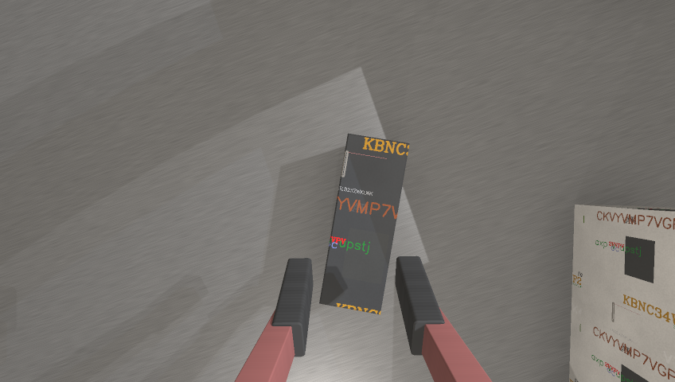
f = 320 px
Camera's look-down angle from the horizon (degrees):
88 deg
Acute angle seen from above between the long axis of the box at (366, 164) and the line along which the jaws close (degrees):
79 deg
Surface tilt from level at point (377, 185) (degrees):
0 deg
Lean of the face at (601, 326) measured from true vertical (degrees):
0 deg
